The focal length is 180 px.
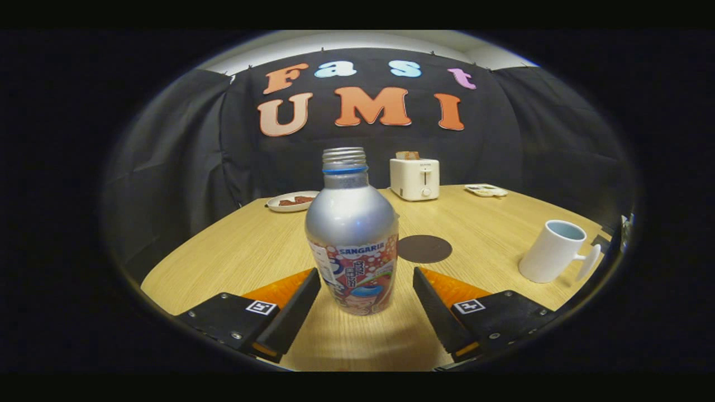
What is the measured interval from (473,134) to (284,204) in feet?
2.585

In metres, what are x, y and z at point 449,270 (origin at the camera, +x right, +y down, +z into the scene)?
(0.107, 0.085, 0.189)

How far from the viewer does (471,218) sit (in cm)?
32.0

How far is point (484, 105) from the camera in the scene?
0.540 m

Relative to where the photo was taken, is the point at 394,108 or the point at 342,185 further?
the point at 394,108

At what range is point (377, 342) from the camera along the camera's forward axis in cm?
10.9

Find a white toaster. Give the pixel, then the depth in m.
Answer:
[414,178], 0.472 m

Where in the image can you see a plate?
(291, 201)

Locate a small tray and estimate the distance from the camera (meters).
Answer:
(486, 190), 0.476 meters

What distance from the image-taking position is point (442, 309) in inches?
3.04

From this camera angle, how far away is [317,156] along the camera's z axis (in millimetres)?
689

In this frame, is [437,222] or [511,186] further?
[511,186]

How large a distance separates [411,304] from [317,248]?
0.375 feet

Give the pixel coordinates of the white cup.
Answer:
[553,251]

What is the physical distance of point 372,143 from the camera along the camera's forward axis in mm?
664

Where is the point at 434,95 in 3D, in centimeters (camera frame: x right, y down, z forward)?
(30.1, -52.8, 56.4)

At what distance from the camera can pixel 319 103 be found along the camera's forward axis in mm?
602

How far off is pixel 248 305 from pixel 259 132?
0.818 m

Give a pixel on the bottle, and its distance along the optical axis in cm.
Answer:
[352, 234], 10.2 cm

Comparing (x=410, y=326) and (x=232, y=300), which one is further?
(x=410, y=326)

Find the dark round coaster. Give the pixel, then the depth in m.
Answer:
[424,248], 0.242 m

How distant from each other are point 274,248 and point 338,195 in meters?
0.229

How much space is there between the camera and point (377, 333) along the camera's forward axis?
119mm
